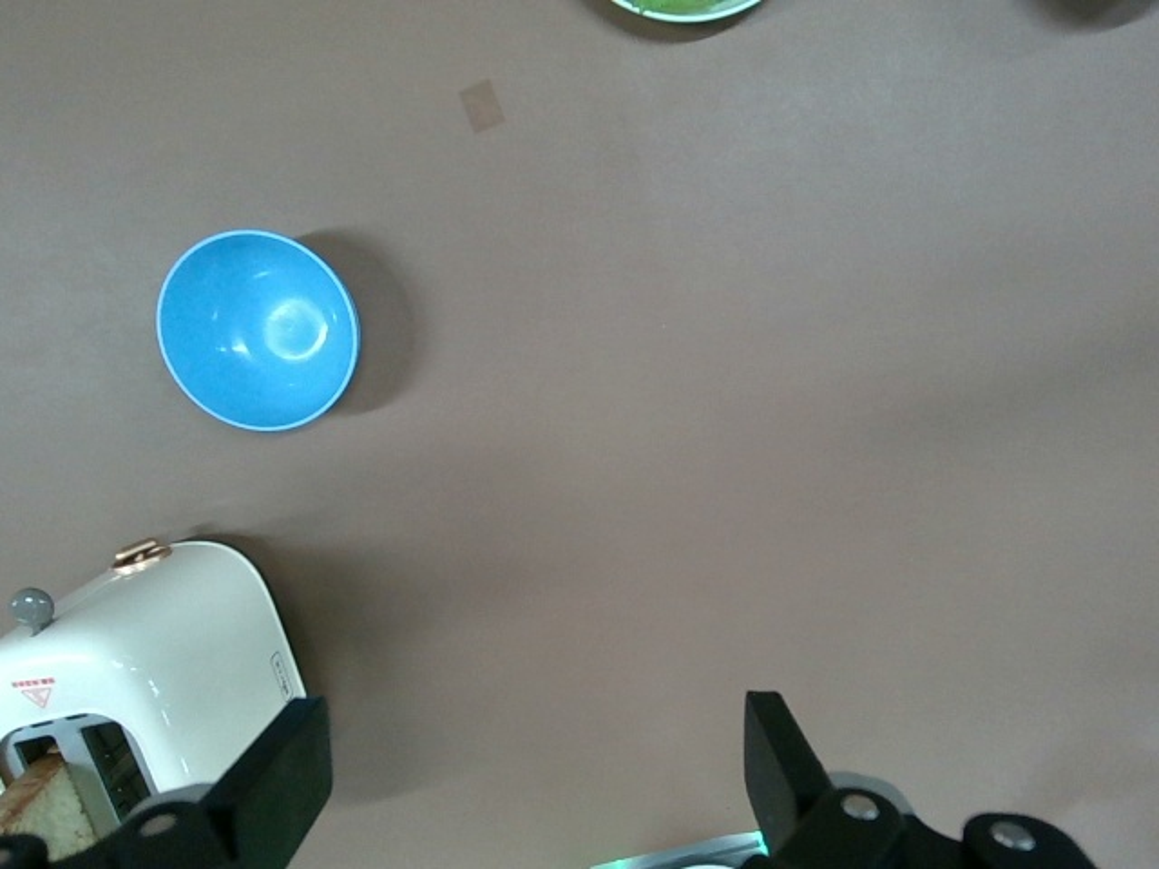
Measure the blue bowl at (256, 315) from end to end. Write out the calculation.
True size ≈ 13.5 cm
Endpoints: (258, 230), (258, 429)
Apparent size = 429 - 230 = 199 px
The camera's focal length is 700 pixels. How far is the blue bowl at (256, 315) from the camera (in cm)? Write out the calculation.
Depth = focal length · true size / apparent size = 700 · 13.5 / 199 = 47.5 cm
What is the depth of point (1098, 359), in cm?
52.9
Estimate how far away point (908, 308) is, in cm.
52.0
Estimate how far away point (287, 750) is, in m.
0.129
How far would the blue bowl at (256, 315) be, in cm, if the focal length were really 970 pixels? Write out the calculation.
Depth = focal length · true size / apparent size = 970 · 13.5 / 199 = 65.8 cm
